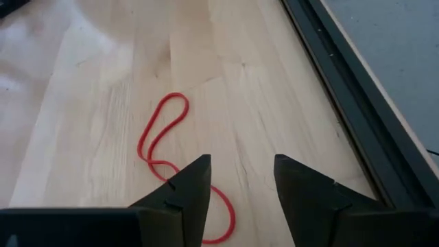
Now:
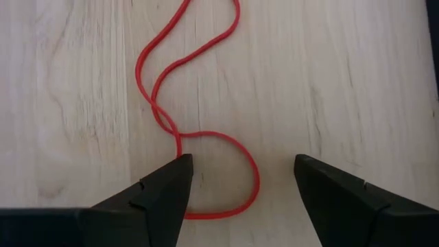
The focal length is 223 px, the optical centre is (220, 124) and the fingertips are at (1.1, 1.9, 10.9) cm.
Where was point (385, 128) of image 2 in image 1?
[298, 154]
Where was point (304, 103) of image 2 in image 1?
[232, 151]
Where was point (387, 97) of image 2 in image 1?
[295, 131]
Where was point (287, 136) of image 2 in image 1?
[222, 178]
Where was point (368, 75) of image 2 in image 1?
[276, 119]
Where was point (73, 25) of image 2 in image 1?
[104, 138]
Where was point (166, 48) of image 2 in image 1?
[149, 135]
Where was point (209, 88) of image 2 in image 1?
[171, 154]
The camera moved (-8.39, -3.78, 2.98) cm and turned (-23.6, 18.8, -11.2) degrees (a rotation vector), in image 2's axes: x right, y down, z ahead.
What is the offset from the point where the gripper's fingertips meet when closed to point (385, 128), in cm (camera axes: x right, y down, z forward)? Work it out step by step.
In image 1: (298, 154)
Lens distortion: small
Without the rotation = (298, 154) rotated by (23.6, -18.8, 11.2) degrees = (224, 68)
Shift in x = 224 - 385 = -161 px
Pixels from centre = 224 - 220 = 4 px
Depth = (focal length · move right - pixels from centre · move ahead) / shift = (223 · (-8.39) - 4 · 2.98) / (-161) = (-1870.97 - 11.92) / (-161) = -1882.89 / (-161) = 11.7 cm
Right of the camera = (x - centre x) · depth / focal length = (385 - 220) · 11.7 / 223 = 8.7 cm
Down from the camera = (y - centre y) · depth / focal length = (128 - 124) · 11.7 / 223 = 0.2 cm
Offset = (right, down, depth) - fingertips = (8.7, 0.2, 11.7) - (1.1, 1.9, 10.9) = (7.6, -1.7, 0.8) cm
Would the fingertips close on that exact spot? no
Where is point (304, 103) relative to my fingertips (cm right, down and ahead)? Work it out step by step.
In image 1: (232, 151)
Lens distortion: small
Without the rotation = (232, 151) rotated by (23.6, -18.8, 11.2) degrees = (159, 50)
Shift in x = 159 - 304 = -145 px
Pixels from centre = 159 - 220 = -61 px
Depth = (focal length · move right - pixels from centre · move ahead) / shift = (223 · (-8.39) - (-61) · 2.98) / (-145) = (-1870.97 - (-181.78)) / (-145) = -1689.19 / (-145) = 11.6 cm
Right of the camera = (x - centre x) · depth / focal length = (304 - 220) · 11.6 / 223 = 4.4 cm
Down from the camera = (y - centre y) · depth / focal length = (103 - 124) · 11.6 / 223 = -1.1 cm
Offset = (right, down, depth) - fingertips = (4.4, -1.1, 11.6) - (1.1, 1.9, 10.9) = (3.3, -3.0, 0.7) cm
Would the fingertips close on that exact spot? no
